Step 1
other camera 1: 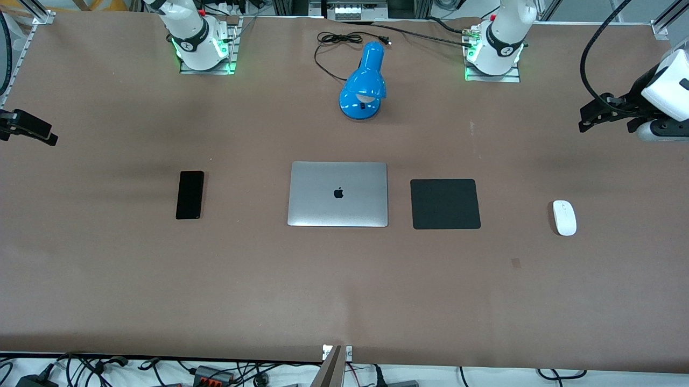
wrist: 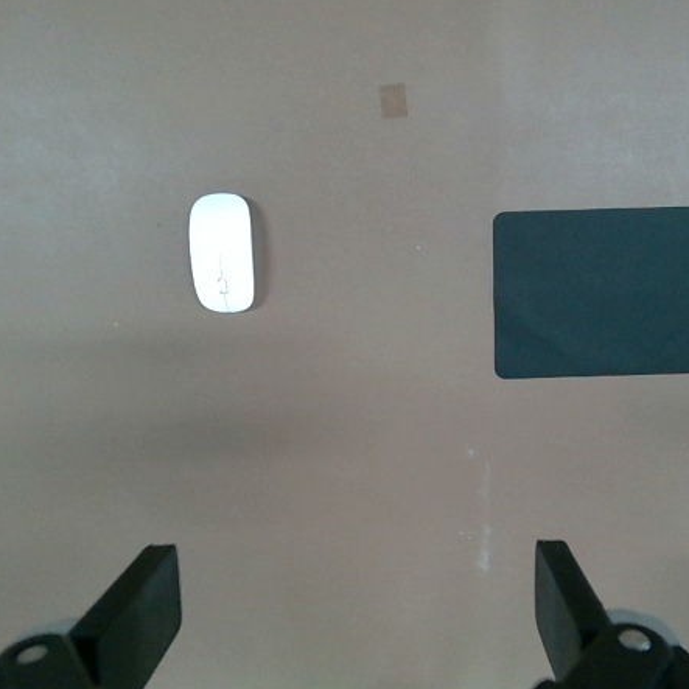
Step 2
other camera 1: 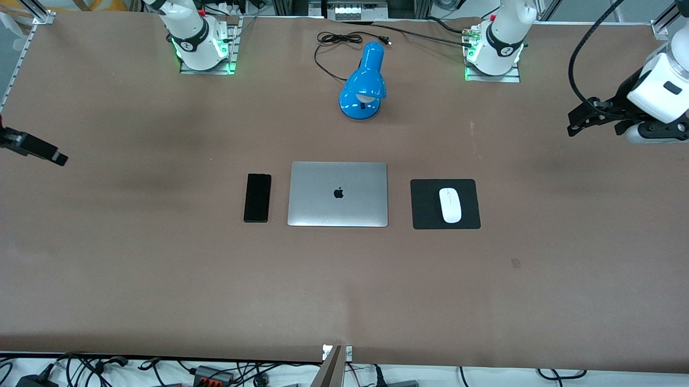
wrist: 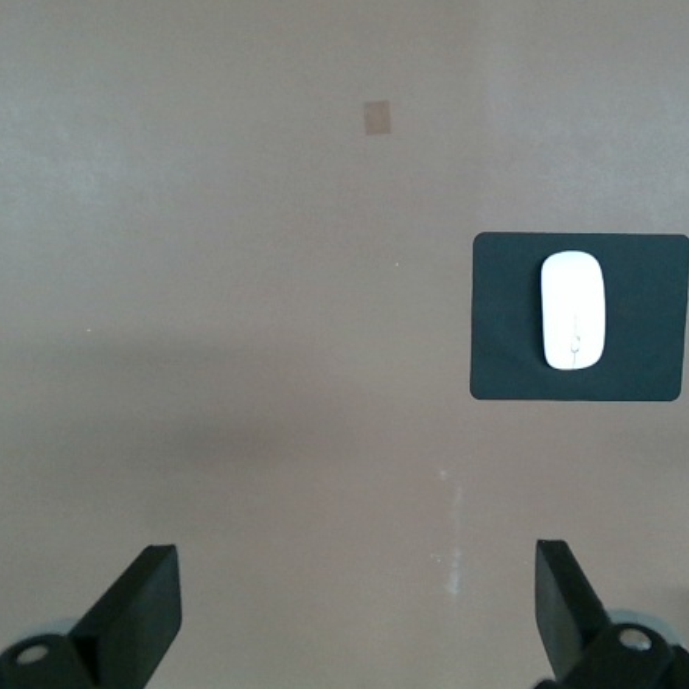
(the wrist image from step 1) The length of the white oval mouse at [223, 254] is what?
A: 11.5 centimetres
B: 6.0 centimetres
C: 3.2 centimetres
A
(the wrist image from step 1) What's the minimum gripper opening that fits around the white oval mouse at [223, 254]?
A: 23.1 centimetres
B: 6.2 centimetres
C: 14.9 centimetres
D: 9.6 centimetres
B
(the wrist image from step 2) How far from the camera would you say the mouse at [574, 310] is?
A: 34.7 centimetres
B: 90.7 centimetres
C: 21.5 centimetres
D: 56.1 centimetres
D
